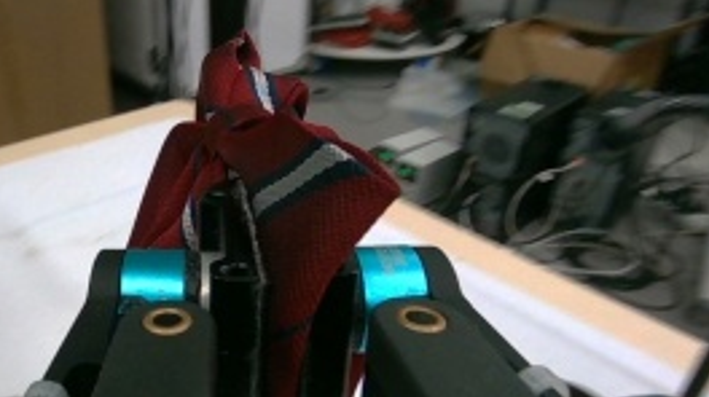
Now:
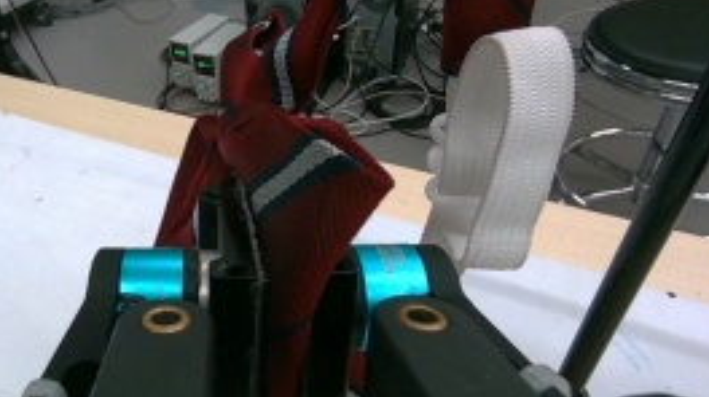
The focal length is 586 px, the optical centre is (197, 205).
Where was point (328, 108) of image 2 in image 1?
[524, 243]
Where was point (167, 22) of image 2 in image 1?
[379, 126]
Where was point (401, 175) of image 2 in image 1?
[585, 293]
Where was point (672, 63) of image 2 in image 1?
out of view
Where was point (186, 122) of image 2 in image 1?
[415, 211]
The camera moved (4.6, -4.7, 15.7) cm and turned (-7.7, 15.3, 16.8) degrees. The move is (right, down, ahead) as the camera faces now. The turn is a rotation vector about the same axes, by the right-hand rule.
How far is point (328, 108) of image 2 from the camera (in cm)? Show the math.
In image 1: (524, 243)
Lens distortion: small
With the camera's turn undone = (524, 243) rotated by (7.7, -15.3, -16.8) degrees = (332, 99)
Parallax in y = 99 - 108 = -9 px, too small to triangulate
Depth ≈ 158.0 cm
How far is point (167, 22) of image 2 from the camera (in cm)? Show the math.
In image 1: (379, 126)
Lens distortion: small
With the camera's turn undone = (379, 126) rotated by (7.7, -15.3, -16.8) degrees = (181, 23)
Parallax in x = 181 - 167 = 14 px
Pixels from centre = 181 - 197 = -16 px
Depth = (focal length · move right - pixels from centre · move ahead) / parallax = (586 · 4.6 - (-16) · 15.7) / 14 = (2695.6 - (-251.2)) / 14 = 2946.8 / 14 = 210.5 cm
